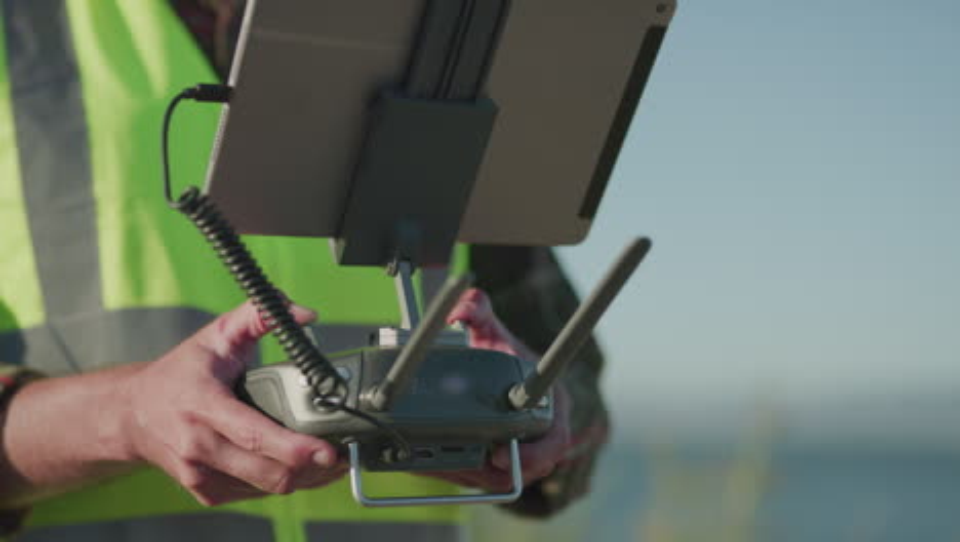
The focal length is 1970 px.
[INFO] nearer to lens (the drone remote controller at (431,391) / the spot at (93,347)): drone remote controller at (431,391)
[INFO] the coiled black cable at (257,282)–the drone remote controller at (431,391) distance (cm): 10.6
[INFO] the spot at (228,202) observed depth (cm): 100.8
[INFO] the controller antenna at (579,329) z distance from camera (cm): 93.0
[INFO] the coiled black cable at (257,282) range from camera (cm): 98.5
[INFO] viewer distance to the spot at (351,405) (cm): 94.2
